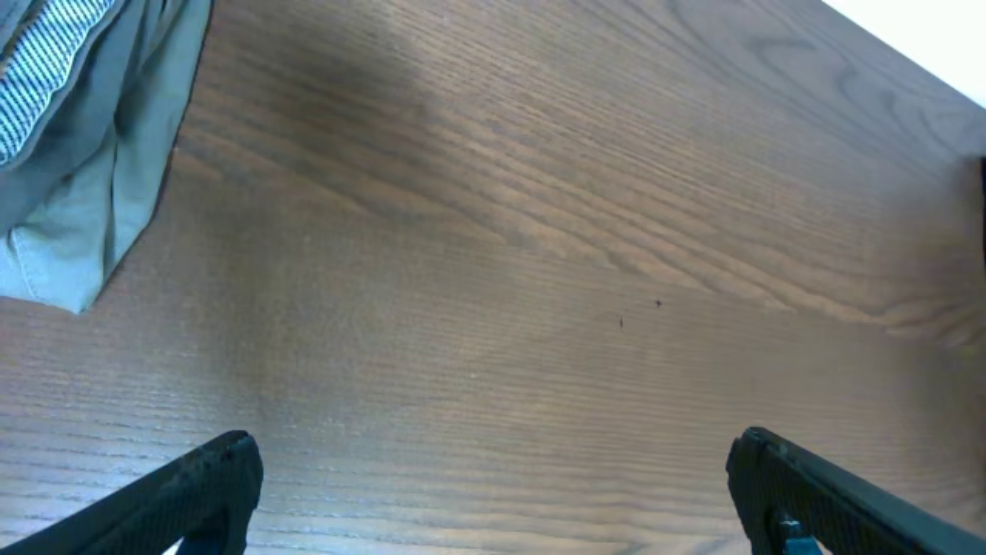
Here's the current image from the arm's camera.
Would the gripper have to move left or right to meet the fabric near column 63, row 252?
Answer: Left, judging by the image.
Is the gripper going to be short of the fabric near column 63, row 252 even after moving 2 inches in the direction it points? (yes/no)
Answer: yes
